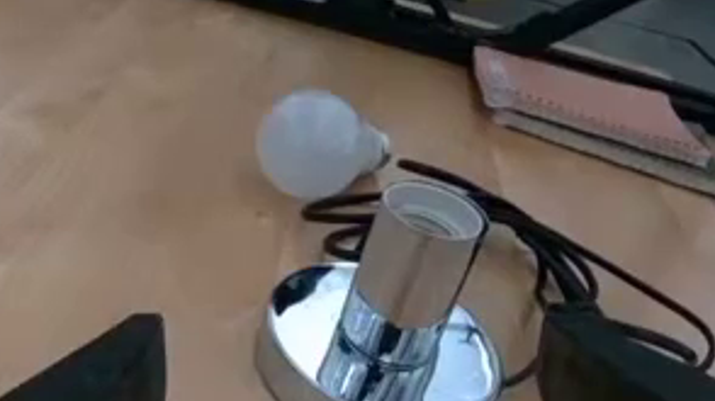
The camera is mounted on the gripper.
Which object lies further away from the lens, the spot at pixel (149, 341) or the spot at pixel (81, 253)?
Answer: The spot at pixel (81, 253).
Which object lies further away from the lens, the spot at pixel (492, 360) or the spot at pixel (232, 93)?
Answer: The spot at pixel (232, 93).
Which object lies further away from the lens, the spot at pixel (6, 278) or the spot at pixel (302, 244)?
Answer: The spot at pixel (302, 244).
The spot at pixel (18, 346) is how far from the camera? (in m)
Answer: 0.287 metres.
